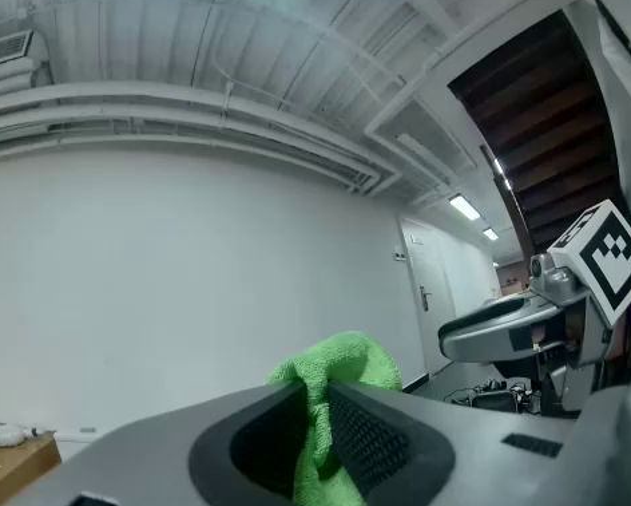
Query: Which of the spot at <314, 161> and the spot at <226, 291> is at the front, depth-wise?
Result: The spot at <226, 291>.
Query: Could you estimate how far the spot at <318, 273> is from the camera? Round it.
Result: ~1.6 m.
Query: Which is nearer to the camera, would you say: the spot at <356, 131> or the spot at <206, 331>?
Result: The spot at <206, 331>.
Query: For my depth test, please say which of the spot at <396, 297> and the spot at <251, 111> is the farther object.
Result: The spot at <396, 297>.
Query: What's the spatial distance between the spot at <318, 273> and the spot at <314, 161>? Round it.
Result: ~1.1 m.
